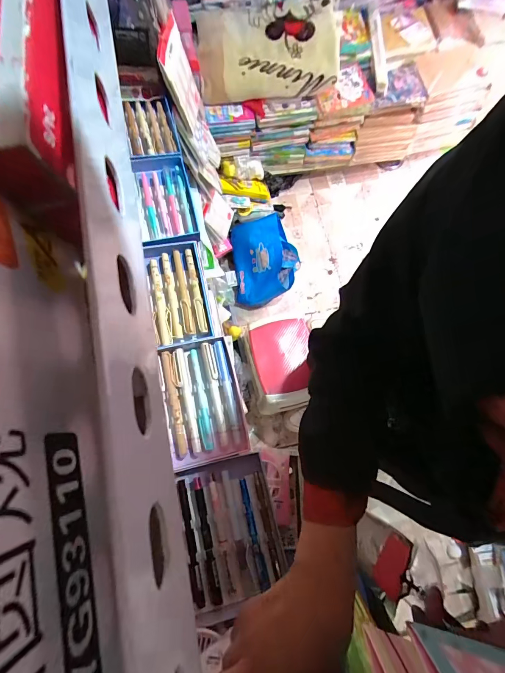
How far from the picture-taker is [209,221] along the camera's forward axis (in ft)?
3.290

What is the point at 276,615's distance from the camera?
0.263 meters

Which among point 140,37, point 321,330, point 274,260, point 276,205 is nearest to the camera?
point 321,330

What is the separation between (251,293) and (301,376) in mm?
451

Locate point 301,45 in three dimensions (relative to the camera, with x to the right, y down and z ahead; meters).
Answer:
(0.168, -1.008, 1.132)

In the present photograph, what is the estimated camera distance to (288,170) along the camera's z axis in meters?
1.479

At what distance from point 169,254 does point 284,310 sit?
3.050ft

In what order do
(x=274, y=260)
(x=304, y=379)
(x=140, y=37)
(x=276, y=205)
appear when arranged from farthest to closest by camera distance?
(x=276, y=205) > (x=274, y=260) > (x=304, y=379) > (x=140, y=37)

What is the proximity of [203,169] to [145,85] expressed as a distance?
21.6 cm

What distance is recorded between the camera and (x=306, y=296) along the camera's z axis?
1.437 meters

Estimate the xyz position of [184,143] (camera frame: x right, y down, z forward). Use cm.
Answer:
(-14.6, -41.3, 70.1)

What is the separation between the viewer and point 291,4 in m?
1.123

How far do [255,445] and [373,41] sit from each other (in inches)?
67.74

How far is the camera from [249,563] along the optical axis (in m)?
0.386

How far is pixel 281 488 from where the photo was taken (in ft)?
1.877

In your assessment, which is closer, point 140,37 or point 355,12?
point 140,37

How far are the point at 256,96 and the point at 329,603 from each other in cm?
141.2

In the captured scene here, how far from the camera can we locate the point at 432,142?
4.919ft

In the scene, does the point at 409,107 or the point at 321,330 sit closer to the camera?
the point at 321,330

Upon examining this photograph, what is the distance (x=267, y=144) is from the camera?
132.8 centimetres

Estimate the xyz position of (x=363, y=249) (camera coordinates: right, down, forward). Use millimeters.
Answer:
(498, -391, 1466)

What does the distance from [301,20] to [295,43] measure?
67 millimetres

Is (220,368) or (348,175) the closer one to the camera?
(220,368)
